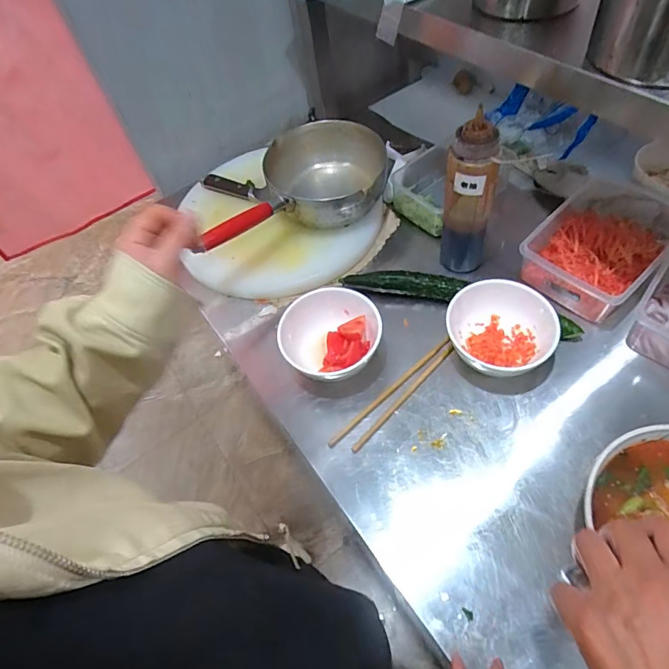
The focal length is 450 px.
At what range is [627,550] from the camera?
293 mm

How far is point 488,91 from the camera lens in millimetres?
994

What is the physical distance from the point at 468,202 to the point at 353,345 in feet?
0.805

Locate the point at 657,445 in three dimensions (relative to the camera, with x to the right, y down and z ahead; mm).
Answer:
(333, 114, 459)

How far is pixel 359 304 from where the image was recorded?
63.4 cm

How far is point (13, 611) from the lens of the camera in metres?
0.194

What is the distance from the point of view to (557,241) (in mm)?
673

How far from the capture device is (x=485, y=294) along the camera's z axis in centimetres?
60.9

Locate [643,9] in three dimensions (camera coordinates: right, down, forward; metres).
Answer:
(0.296, -0.311, 0.405)

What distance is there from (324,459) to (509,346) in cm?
28.8

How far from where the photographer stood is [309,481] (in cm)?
136.9

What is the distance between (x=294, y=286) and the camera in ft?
2.342

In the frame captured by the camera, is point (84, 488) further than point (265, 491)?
No

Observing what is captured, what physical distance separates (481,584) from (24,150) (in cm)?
111.4

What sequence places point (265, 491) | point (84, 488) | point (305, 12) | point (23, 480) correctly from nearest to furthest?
point (23, 480), point (84, 488), point (305, 12), point (265, 491)

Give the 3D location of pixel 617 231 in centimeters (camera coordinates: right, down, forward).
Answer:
(43.6, -15.9, 67.0)

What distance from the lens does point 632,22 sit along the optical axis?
16.36 inches

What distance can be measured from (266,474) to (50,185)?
960 mm

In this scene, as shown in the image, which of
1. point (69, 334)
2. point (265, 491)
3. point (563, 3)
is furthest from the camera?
point (265, 491)

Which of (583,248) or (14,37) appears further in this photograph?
(14,37)

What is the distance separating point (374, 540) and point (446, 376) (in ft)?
0.746

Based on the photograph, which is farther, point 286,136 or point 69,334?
point 286,136
